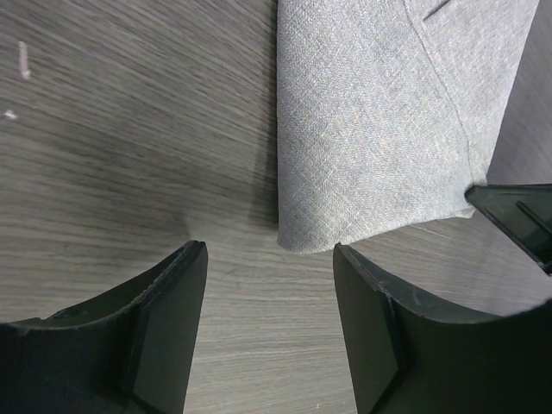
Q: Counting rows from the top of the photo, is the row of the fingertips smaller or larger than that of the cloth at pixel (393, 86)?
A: larger
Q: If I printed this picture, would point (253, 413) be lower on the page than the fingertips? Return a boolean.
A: true
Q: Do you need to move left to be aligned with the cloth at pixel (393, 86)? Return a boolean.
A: false
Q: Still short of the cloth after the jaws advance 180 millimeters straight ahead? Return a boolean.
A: false
